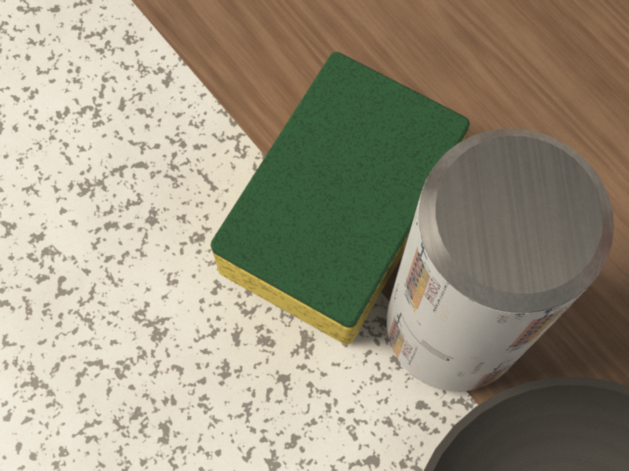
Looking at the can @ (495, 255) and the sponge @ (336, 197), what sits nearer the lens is the can.
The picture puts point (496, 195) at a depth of 28 centimeters.
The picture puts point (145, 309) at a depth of 40 centimeters.
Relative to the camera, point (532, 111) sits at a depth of 43 centimeters.
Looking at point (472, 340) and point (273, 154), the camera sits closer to point (472, 340).
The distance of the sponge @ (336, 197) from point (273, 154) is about 3 centimeters.
